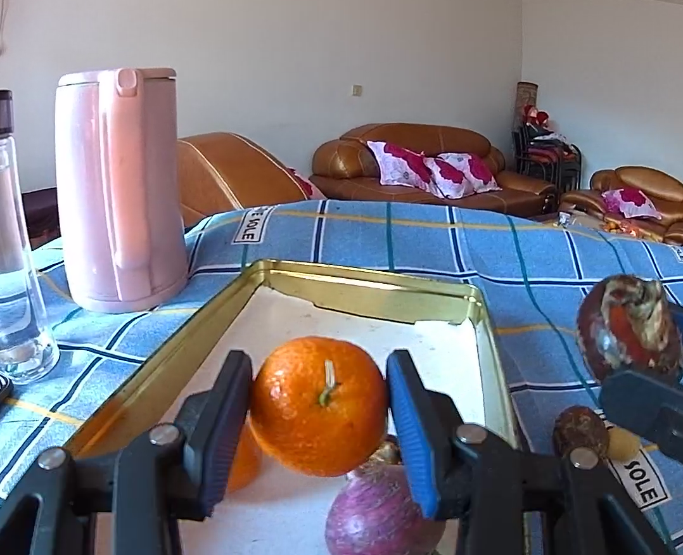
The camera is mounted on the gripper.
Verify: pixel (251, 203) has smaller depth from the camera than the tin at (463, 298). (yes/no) no
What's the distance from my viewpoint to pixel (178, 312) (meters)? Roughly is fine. The camera is 0.33 m from pixel (178, 312).
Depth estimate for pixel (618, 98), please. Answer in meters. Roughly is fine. 3.04 m.
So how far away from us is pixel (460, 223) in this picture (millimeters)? That's 450 mm.
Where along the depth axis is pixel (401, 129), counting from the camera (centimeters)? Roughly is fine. 289 cm or so.
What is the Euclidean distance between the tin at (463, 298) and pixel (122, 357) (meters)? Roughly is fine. Roughly 0.28 m in a straight line.
